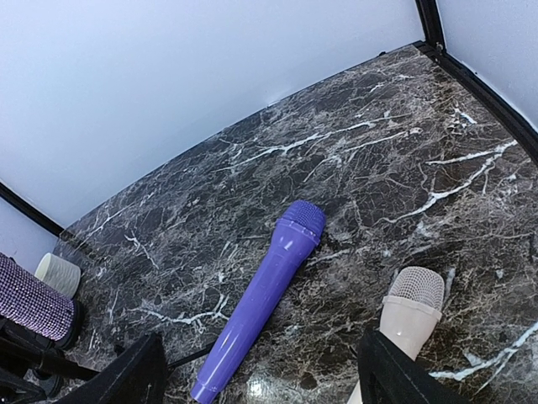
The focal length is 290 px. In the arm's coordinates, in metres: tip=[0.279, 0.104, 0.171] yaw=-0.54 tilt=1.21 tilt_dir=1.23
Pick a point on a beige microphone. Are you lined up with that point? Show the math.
Beige microphone: pixel (414, 302)
Where the gripper would land if lowered vertically: (357, 377)
Gap right in the picture ≈ 0.057 m
Gap up in the picture ≈ 0.039 m
Picture right, in the arm's axes = (cos(yaw), sin(yaw)) = (cos(-0.54), sin(-0.54)) = (0.858, -0.514)
Picture up, in the arm's axes = (-sin(yaw), cos(yaw)) = (0.514, 0.858)
Move = gap right × picture right + gap up × picture up = 0.057 × (0.858, -0.514) + 0.039 × (0.514, 0.858) = (0.069, 0.004) m
Goal = tip + move = (0.279, 0.104) + (0.069, 0.004) = (0.348, 0.108) m
Length of the move = √(0.069² + 0.004²) = 0.069 m
Lined up (within 0.02 m)? 0.069 ≥ 0.02, so no
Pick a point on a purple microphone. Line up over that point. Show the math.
Purple microphone: pixel (299, 227)
Where the gripper would land if lowered vertically: (357, 377)
Gap right in the picture ≈ -0.026 m
Gap up in the picture ≈ 0.139 m
Picture right, in the arm's axes = (cos(yaw), sin(yaw)) = (cos(-0.54), sin(-0.54)) = (0.858, -0.514)
Picture up, in the arm's axes = (-sin(yaw), cos(yaw)) = (0.514, 0.858)
Move = gap right × picture right + gap up × picture up = -0.026 × (0.858, -0.514) + 0.139 × (0.514, 0.858) = (0.049, 0.133) m
Goal = tip + move = (0.279, 0.104) + (0.049, 0.133) = (0.328, 0.237) m
Length of the move = √(0.049² + 0.133²) = 0.142 m
Lined up to begin with (within 0.02 m)? 0.142 ≥ 0.02, so no
